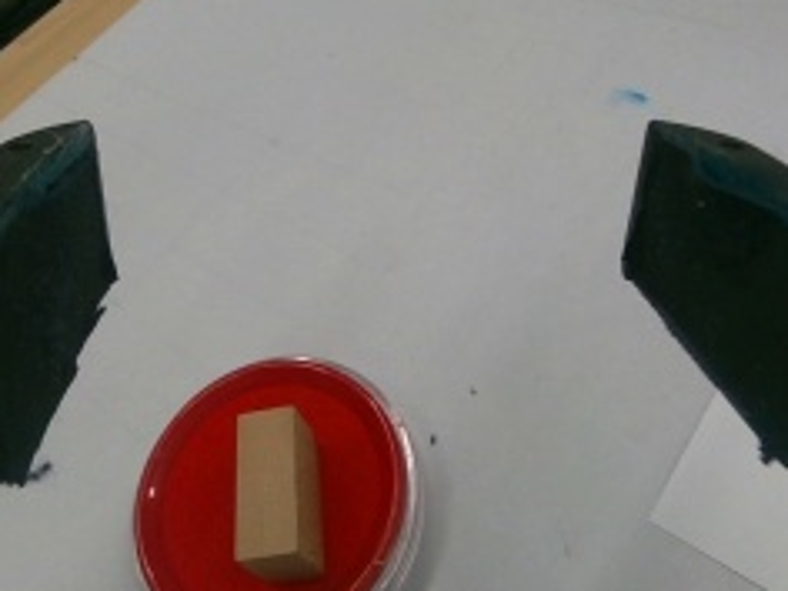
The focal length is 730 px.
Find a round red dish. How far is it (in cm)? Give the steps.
Position in the image: (185, 505)
Endpoints: (141, 485), (412, 485)
Size in the image = 412 - 141 = 271 px
Real size ≈ 7.6 cm
Depth = focal length × real size / size in the image = 730 × 7.6 / 271 = 20.5 cm
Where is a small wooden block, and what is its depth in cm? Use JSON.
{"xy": [278, 555], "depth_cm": 15.8}
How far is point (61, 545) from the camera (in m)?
0.214
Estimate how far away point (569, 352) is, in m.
0.207
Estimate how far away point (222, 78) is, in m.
0.335
